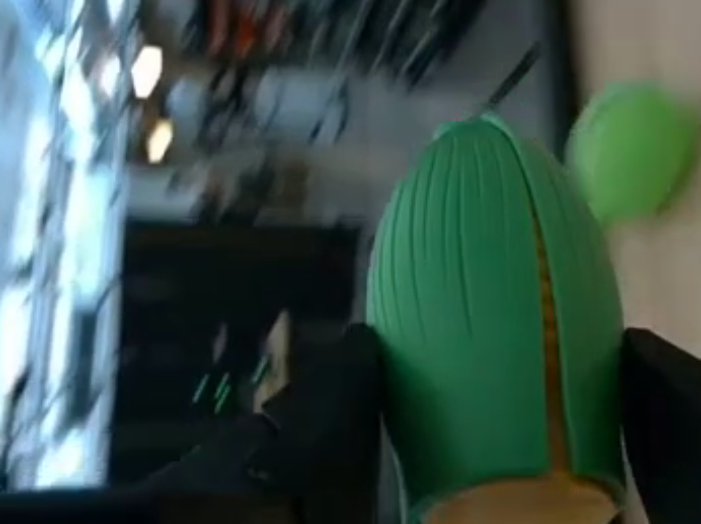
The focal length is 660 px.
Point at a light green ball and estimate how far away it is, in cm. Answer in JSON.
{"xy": [635, 138], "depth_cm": 30.0}
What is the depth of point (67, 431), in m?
3.157
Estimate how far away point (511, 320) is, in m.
0.092
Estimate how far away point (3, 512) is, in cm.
3.5
